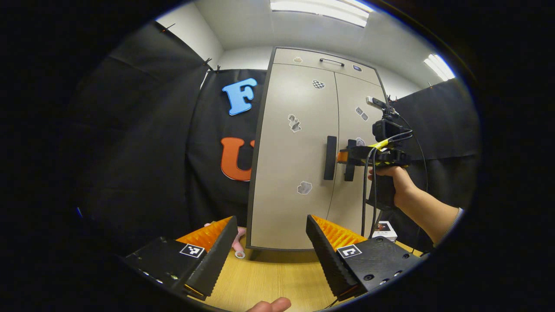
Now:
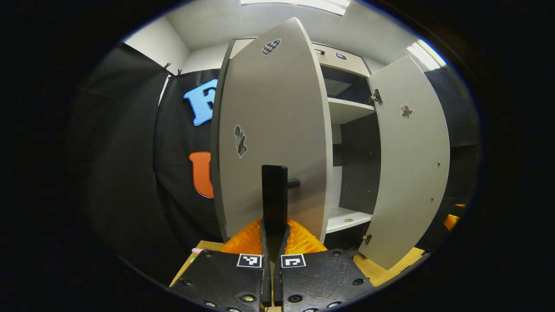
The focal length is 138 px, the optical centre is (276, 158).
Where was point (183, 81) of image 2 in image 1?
[221, 76]
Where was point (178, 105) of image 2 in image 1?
[216, 95]
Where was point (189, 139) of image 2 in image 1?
[223, 126]
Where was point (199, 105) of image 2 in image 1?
[235, 98]
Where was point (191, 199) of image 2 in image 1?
[215, 179]
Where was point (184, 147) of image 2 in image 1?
[217, 132]
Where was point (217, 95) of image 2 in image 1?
[264, 89]
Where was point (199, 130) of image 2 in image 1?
[233, 119]
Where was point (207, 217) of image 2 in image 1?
[226, 196]
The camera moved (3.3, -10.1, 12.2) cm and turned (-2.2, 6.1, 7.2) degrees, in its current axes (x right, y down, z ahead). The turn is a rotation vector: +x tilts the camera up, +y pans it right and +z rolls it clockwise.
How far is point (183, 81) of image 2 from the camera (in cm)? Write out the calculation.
In image 1: (221, 76)
Lens distortion: too large to triangulate
Depth by eye ≈ 65.3 cm
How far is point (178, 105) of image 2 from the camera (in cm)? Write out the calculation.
In image 1: (216, 95)
Lens distortion: too large to triangulate
Depth by eye ≈ 64.8 cm
